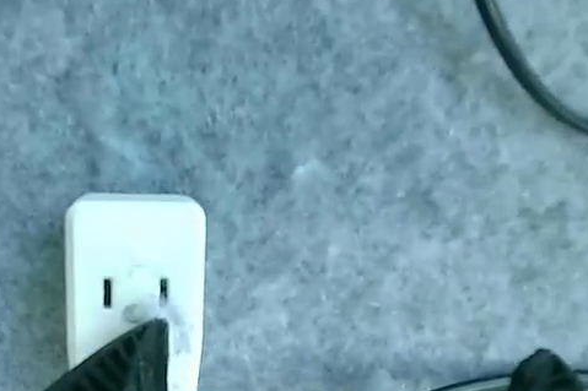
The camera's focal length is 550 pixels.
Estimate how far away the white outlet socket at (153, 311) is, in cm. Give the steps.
Real span ≈ 3.1 cm
Opposite edges: (65, 311), (203, 311)
Span in pixels = 203 - 65 = 138 px
Depth = focal length * real span / span in pixels = 550 * 3.1 / 138 = 12.4 cm
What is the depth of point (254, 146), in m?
0.133
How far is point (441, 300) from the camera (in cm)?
14.2
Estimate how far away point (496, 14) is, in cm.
13.1
